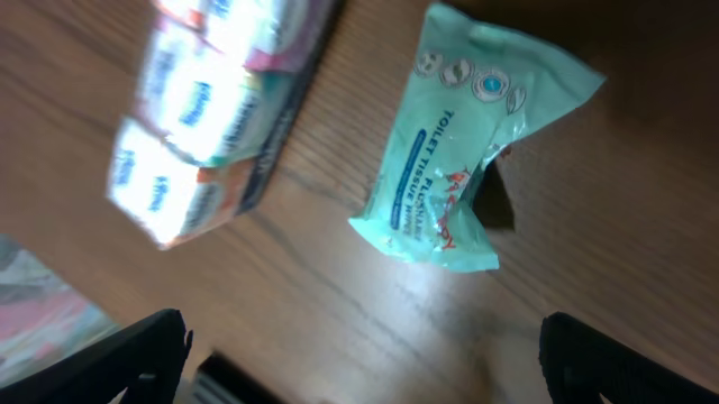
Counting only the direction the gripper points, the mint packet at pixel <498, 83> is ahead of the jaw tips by 8 cm.
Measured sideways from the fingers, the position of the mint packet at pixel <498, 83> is 6 cm right.
